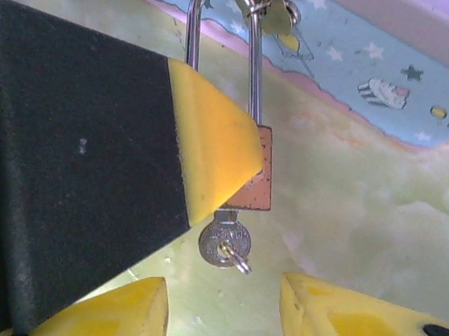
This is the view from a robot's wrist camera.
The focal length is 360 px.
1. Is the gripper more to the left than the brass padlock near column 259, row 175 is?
Yep
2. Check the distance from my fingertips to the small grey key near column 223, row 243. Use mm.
The fingertips are 13 millimeters from the small grey key near column 223, row 243.
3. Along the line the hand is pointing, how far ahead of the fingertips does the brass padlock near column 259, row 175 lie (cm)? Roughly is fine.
That'd be 2 centimeters.
